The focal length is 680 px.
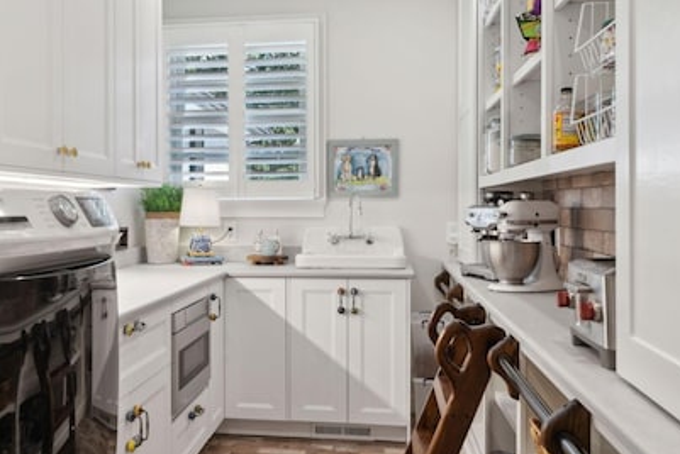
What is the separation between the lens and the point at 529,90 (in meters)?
2.72

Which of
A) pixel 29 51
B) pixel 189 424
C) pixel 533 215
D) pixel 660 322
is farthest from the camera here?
pixel 189 424

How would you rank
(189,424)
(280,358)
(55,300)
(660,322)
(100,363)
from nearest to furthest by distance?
1. (660,322)
2. (55,300)
3. (100,363)
4. (189,424)
5. (280,358)

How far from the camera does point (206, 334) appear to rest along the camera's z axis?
10.7ft

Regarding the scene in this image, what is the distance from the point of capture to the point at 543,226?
8.28 ft

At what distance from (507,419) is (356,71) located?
2442mm

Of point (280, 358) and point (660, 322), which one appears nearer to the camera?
point (660, 322)

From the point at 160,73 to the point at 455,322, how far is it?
6.95 feet

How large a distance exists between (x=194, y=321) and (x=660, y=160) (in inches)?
92.1

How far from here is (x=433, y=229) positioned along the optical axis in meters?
4.24

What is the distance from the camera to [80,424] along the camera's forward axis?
1543mm

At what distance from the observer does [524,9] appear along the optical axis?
2.68 m

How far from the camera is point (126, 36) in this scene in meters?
2.92

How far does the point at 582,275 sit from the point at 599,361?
183 millimetres

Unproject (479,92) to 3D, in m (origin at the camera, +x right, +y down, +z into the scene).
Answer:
(0.68, -0.67, 3.46)

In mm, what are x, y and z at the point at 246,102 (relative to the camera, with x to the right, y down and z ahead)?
(-594, -791, 4252)

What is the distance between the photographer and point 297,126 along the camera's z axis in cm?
425

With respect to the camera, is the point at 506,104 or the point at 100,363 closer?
the point at 100,363

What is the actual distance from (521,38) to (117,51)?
1659mm

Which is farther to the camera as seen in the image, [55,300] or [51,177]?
[51,177]

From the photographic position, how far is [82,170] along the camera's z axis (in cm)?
250

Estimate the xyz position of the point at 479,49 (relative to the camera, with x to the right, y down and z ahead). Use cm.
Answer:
(68, -87, 341)

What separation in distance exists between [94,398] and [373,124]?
2976 millimetres
